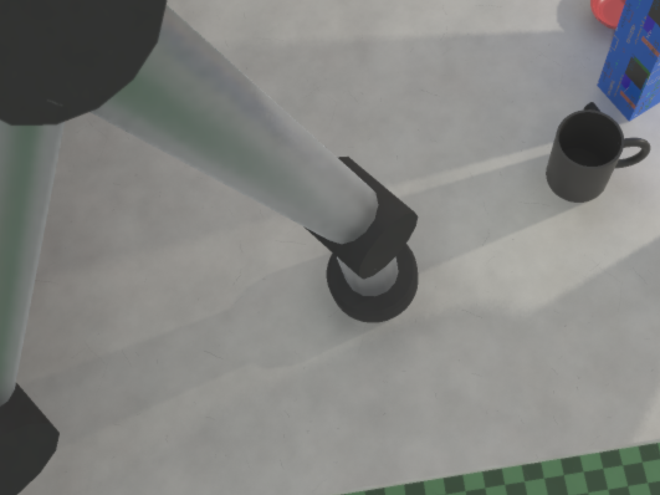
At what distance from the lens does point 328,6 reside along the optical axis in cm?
95.7

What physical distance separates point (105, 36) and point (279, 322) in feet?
1.894

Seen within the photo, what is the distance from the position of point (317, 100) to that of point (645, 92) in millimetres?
387

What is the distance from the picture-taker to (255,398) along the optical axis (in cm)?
78.8

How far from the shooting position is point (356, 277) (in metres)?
0.720

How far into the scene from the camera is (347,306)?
30.43 inches

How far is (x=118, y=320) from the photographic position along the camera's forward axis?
2.764 ft

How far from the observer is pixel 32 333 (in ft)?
2.795

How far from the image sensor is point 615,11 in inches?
34.98

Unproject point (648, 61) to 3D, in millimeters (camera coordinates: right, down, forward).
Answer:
(333, -196, 737)

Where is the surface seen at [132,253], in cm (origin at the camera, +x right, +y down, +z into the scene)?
(-22.4, 0.6, 87.0)

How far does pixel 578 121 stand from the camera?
30.45 inches

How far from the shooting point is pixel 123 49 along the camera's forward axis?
0.876ft

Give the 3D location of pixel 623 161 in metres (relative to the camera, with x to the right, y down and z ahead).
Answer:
(0.329, -0.097, 0.793)
